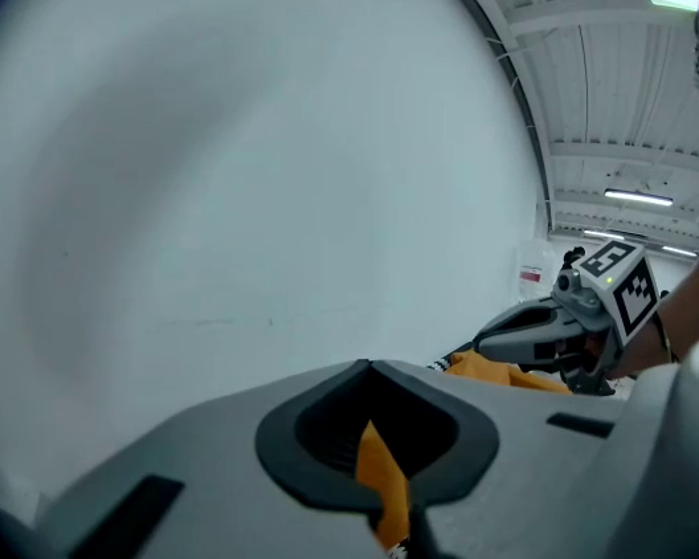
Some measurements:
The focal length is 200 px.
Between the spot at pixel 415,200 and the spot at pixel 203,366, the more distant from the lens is the spot at pixel 415,200.
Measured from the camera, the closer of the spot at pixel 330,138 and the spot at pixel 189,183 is the spot at pixel 189,183.
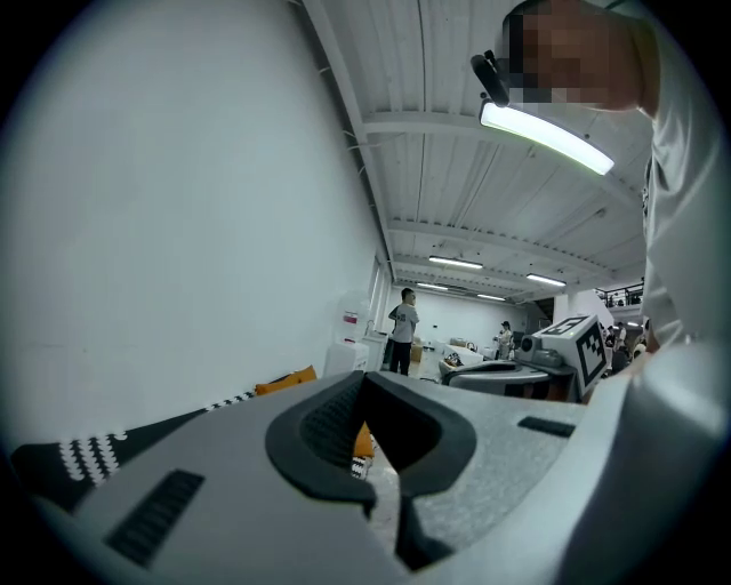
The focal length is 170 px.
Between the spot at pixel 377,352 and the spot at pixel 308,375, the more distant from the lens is the spot at pixel 377,352.
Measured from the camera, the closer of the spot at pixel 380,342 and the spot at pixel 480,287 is the spot at pixel 380,342.
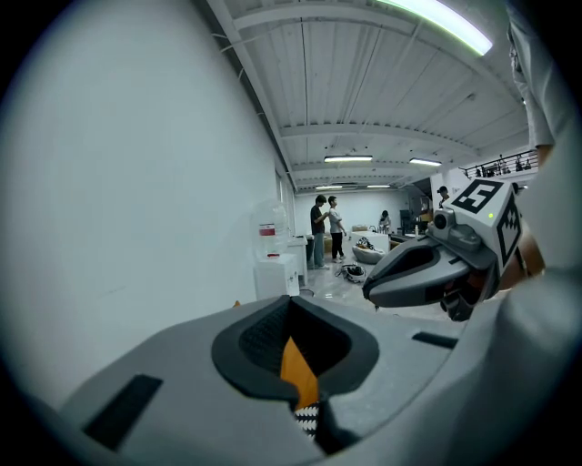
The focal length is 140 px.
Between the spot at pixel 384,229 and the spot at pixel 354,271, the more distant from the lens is the spot at pixel 384,229.
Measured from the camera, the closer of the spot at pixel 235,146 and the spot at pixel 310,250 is the spot at pixel 235,146.
